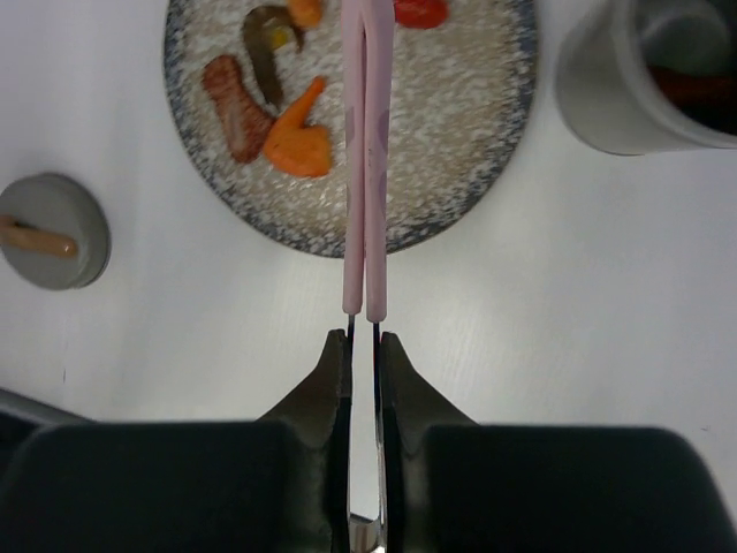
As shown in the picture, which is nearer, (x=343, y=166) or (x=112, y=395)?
(x=343, y=166)

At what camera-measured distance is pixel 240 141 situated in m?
0.35

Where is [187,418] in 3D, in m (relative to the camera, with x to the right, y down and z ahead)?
(-0.185, 0.136, 0.446)

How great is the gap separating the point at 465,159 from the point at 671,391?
0.780 ft

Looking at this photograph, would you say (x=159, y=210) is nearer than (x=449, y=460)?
No

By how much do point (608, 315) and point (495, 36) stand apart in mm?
216

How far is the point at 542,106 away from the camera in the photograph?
31.3 cm

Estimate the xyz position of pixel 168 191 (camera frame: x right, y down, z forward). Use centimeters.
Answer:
(-17.7, -7.8, 38.9)

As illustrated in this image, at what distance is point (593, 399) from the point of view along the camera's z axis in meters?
0.36

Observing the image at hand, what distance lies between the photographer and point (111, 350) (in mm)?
445

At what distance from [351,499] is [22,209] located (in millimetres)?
401

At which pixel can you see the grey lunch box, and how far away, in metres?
(599,104), 0.217 metres

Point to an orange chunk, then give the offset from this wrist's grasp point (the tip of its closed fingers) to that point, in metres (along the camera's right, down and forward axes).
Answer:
(297, 143), offset (-0.053, -0.120, 0.179)

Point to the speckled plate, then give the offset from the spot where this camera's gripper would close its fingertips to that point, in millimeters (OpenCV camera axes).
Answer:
[461,128], offset (65, -129, 173)

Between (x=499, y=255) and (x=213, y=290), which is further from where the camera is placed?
(x=213, y=290)

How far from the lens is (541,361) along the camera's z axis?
358 millimetres

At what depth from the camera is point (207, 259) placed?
39.7cm

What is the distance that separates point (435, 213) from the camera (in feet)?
1.09

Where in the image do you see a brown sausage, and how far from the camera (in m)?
[233,110], 0.345 m

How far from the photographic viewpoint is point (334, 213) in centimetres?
35.6

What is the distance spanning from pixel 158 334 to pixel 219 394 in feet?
0.27
